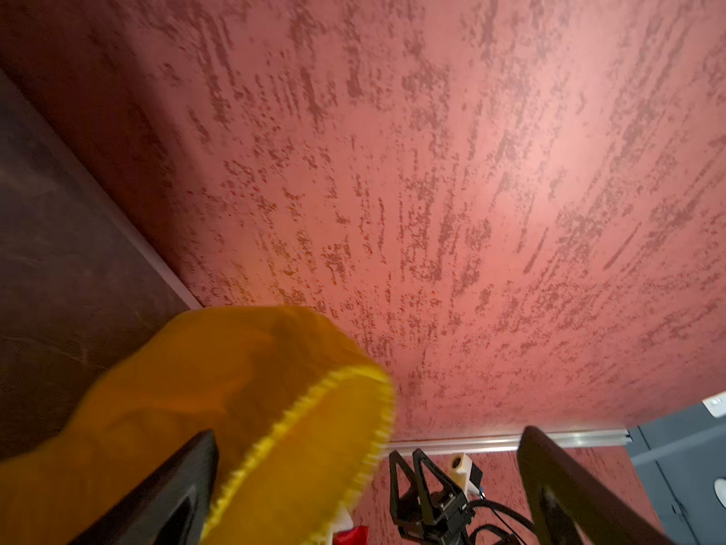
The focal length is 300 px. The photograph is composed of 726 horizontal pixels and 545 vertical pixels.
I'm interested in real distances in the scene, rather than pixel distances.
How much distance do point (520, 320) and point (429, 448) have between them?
0.70 m

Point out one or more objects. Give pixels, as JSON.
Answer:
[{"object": "bright yellow shiny fabric shorts", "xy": [198, 405]}]

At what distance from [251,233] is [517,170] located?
25.0 cm

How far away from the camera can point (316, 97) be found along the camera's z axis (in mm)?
215

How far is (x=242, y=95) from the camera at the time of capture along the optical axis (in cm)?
21.4

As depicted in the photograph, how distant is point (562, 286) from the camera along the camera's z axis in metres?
0.36

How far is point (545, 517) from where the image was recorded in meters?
0.08

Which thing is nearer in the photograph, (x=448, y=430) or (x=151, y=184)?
(x=151, y=184)

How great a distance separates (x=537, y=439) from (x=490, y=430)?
3.106 feet

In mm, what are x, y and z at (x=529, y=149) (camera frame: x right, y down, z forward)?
(132, -91, 240)

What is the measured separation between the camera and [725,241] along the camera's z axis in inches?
12.14

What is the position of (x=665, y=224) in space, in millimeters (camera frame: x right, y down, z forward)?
(296, -44, 294)

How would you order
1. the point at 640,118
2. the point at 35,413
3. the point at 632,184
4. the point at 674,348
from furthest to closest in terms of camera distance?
1. the point at 674,348
2. the point at 632,184
3. the point at 640,118
4. the point at 35,413

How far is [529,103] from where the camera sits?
216mm

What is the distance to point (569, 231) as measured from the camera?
30.2 centimetres

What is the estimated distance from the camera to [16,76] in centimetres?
20.4

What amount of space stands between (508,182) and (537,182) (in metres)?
0.03

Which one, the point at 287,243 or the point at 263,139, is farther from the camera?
the point at 287,243
